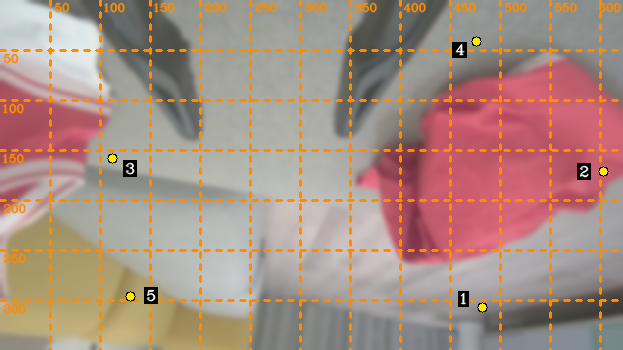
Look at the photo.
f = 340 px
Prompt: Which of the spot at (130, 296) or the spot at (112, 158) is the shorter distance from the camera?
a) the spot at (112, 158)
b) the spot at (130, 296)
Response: a)

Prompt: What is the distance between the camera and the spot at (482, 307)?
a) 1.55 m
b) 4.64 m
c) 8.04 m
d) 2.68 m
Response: d)

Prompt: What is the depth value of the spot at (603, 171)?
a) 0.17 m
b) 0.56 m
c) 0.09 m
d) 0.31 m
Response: d)

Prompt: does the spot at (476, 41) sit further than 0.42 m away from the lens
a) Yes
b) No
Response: b)

